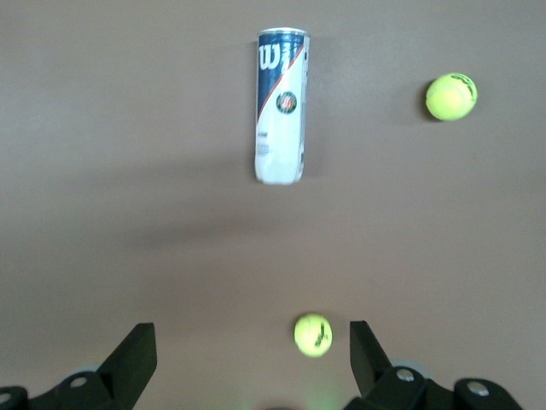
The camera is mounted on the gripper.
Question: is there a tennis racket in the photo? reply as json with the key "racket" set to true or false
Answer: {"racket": false}

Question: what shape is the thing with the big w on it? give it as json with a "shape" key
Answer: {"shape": "cylinder"}

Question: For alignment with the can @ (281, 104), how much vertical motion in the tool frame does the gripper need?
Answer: About 0.165 m up.

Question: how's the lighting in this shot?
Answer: dim and soft

